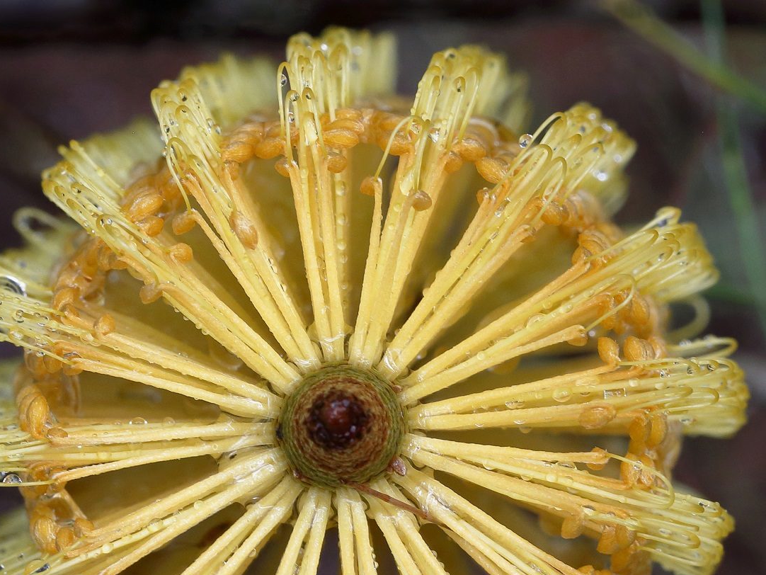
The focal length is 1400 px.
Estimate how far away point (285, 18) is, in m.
0.172
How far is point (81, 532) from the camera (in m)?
0.130
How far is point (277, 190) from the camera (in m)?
0.137
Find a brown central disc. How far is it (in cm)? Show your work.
Location: (341, 425)
Edge pixels: (286, 454), (396, 398)
Size in the image = √((396 − 286)² + (454 − 398)²) = 123 px
Actual size ≈ 1.1 cm
Depth = focal length × actual size ÷ size in the image = 1400 × 1.1 ÷ 123 = 12.5 cm
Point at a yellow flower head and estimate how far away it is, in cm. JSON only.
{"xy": [345, 416], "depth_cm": 12.4}
